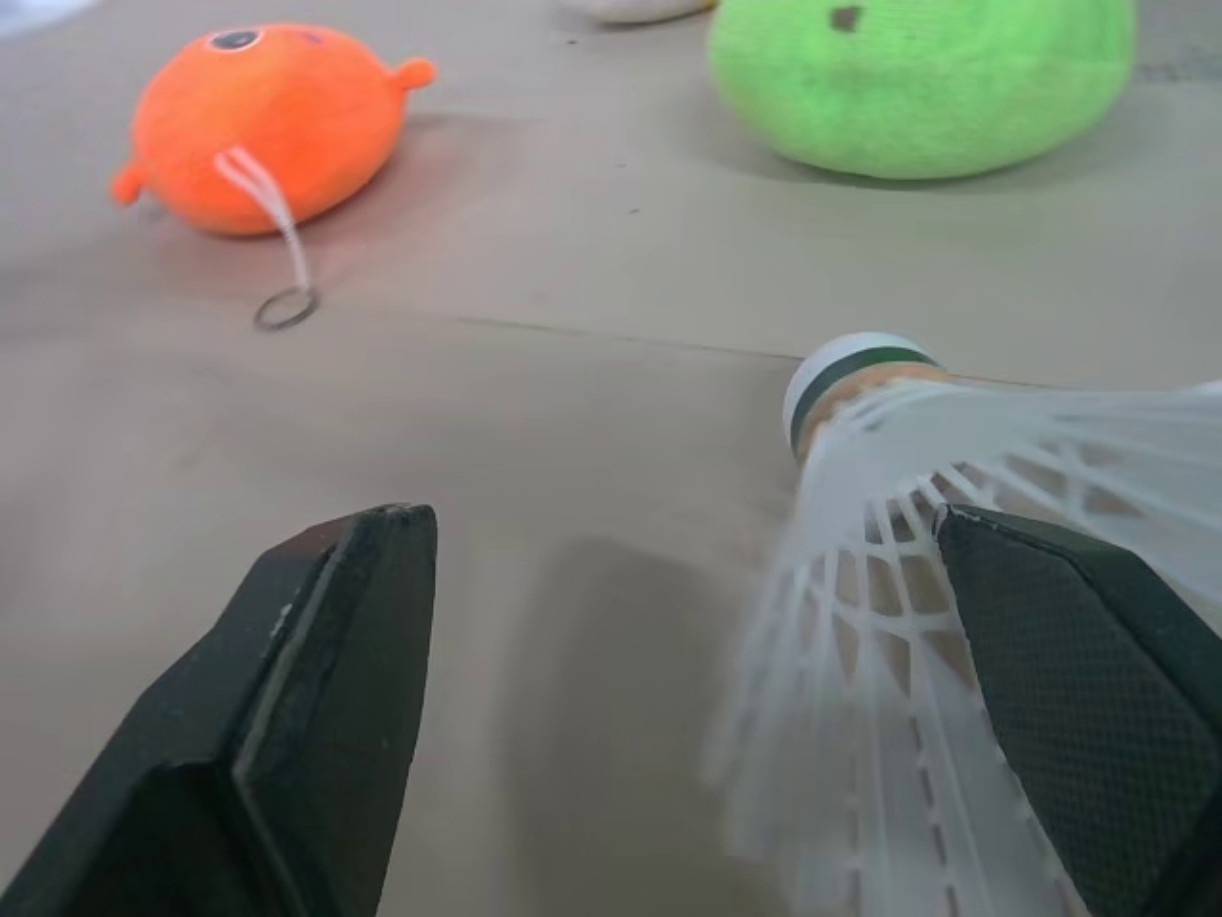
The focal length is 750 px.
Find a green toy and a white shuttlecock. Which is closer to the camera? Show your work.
Green toy: pixel (863, 86), depth ≈ 17.5 cm
White shuttlecock: pixel (863, 774), depth ≈ 9.8 cm
Depths: 9.8 < 17.5
Closer to the camera: white shuttlecock
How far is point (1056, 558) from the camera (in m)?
0.074
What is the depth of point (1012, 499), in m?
0.117
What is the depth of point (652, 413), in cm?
15.3
